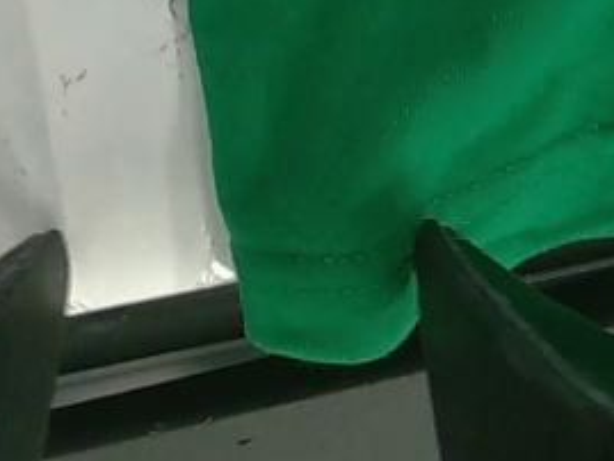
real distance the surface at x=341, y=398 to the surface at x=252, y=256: 59 mm
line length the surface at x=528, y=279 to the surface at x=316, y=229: 74 mm
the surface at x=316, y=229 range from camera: 143 mm
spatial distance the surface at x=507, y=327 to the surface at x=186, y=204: 69 mm
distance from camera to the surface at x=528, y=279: 200 mm
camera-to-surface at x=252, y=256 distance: 147 mm
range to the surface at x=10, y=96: 132 mm
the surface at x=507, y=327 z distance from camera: 102 mm
